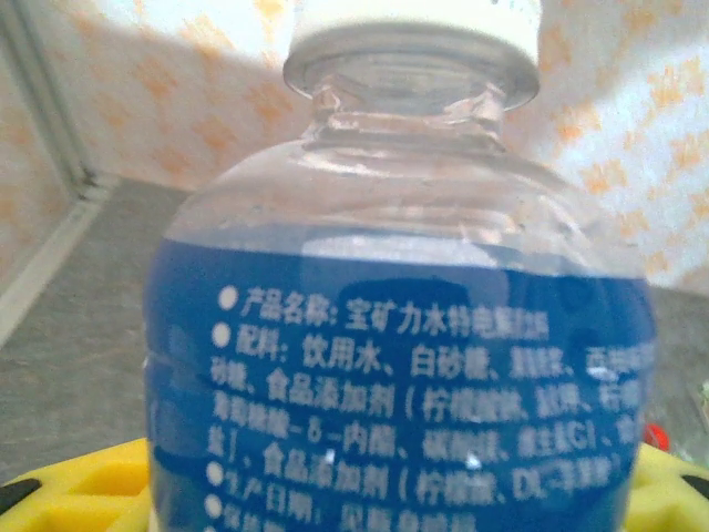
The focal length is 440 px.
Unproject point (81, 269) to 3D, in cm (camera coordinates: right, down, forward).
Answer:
(-33.1, 0.3, 53.5)

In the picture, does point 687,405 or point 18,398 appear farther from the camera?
point 687,405

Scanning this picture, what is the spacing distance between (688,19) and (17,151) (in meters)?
0.756

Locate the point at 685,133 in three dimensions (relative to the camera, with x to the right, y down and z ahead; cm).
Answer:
(37.6, -14.9, 48.3)

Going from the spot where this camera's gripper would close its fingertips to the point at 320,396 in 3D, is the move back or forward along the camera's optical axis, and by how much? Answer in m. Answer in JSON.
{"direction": "back", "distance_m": 0.047}

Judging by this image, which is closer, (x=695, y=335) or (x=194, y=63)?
(x=194, y=63)

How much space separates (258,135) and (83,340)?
32.2 cm

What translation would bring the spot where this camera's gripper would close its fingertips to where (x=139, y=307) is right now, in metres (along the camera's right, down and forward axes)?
(-0.251, 0.013, 0.422)

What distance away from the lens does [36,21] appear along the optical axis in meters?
0.496

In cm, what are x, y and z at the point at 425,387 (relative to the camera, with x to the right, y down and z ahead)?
(0.8, 1.3, 4.8)

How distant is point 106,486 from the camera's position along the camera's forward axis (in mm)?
65

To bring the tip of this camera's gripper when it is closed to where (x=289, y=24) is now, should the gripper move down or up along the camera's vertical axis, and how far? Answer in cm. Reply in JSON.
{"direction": "up", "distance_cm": 29.1}

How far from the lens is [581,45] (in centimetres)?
43.1

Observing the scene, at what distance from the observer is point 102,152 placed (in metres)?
0.632

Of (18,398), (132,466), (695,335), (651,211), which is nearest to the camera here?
(132,466)

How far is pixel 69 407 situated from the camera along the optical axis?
435 millimetres

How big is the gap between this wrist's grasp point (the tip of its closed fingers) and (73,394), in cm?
46.1

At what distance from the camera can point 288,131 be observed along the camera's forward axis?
56.0cm

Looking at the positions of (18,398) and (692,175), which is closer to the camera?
(18,398)

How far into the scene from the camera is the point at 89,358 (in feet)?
1.536

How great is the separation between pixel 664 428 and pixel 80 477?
0.633m

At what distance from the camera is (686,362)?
57.9 cm

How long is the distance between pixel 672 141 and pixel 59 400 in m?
0.721

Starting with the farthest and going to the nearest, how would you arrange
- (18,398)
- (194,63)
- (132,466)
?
(194,63)
(18,398)
(132,466)

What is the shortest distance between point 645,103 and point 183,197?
1.937 feet

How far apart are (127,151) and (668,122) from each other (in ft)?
2.255

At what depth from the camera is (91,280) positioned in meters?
0.528
